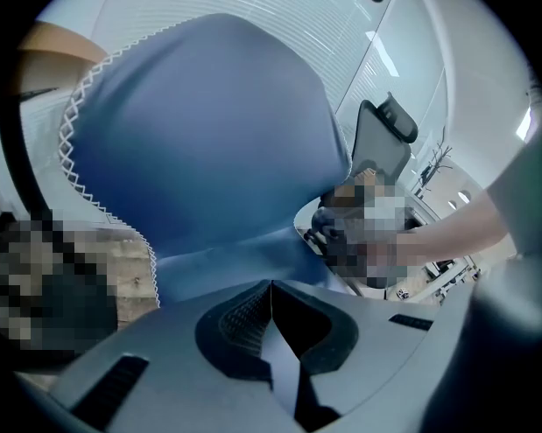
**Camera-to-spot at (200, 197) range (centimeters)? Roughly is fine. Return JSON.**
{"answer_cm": 17}

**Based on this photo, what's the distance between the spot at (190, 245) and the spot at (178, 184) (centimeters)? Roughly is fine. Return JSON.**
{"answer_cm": 12}

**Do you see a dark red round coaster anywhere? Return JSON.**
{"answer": false}

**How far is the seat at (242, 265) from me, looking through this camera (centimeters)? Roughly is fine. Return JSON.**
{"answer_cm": 25}

